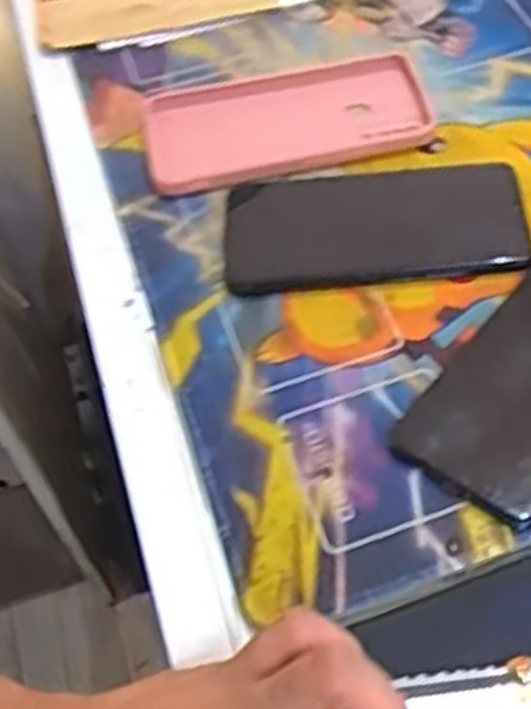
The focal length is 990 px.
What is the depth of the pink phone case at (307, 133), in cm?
57.8
